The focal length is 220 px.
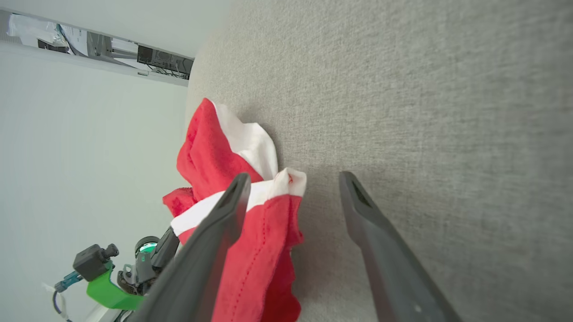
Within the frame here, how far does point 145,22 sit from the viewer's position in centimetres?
86.5

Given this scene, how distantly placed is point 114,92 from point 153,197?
1.436 ft

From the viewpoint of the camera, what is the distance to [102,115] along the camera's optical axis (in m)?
0.807

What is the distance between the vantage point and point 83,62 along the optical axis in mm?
752

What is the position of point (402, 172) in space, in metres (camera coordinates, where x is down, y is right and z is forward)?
(0.005, 0.052, 0.098)

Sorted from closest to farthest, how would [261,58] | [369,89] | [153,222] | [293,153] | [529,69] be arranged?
[529,69], [369,89], [293,153], [261,58], [153,222]

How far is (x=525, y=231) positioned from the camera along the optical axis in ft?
0.218

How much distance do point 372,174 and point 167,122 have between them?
3.299ft

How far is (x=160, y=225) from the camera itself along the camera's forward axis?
0.963 m

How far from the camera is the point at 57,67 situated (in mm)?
719

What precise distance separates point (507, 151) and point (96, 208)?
1119mm

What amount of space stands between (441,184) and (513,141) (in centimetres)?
2.6

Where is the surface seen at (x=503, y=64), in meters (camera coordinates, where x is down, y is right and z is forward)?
(-0.033, 0.075, 0.073)

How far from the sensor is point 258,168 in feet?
0.551

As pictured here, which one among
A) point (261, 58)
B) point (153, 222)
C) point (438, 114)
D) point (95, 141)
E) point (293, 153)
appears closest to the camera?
point (438, 114)

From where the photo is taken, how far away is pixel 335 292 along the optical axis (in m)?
0.125

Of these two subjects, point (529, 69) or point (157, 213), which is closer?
point (529, 69)

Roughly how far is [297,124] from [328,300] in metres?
0.112

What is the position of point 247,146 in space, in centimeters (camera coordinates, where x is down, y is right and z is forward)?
(-1.2, -3.1, 18.0)

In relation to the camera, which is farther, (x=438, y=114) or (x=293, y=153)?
(x=293, y=153)

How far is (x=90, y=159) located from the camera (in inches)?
31.58

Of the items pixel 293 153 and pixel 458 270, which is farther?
pixel 293 153

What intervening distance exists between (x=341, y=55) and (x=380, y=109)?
0.045 meters
